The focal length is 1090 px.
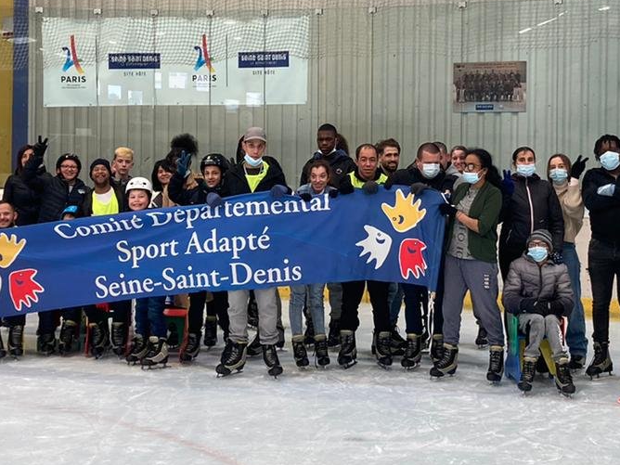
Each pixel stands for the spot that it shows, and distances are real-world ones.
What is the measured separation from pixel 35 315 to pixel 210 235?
8.37 ft

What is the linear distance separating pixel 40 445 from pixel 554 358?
2906 mm

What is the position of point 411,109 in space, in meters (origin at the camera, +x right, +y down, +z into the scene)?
(1.06, -1.27, 11.25)

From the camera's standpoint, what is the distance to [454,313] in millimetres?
6952

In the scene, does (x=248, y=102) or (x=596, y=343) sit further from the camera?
(x=248, y=102)

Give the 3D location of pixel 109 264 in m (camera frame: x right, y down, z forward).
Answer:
(-1.32, 0.21, 7.33)

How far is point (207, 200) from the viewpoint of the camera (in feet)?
23.9

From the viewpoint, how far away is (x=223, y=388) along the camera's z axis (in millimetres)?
6490

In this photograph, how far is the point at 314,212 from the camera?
7.15 m

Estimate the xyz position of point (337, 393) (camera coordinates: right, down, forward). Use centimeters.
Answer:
(16, 92, 634)

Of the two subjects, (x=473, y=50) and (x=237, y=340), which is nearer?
(x=237, y=340)

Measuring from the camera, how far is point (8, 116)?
40.9 feet

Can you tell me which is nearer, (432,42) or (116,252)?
(116,252)

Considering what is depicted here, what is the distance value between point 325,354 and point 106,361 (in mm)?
1500

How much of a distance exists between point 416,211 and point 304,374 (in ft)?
4.12

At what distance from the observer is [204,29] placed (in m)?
12.0

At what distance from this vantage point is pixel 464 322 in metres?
9.33

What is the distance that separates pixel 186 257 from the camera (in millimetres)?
7173

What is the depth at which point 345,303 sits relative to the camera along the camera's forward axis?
7429mm

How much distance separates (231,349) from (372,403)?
4.02ft

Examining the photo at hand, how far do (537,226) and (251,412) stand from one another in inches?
83.5
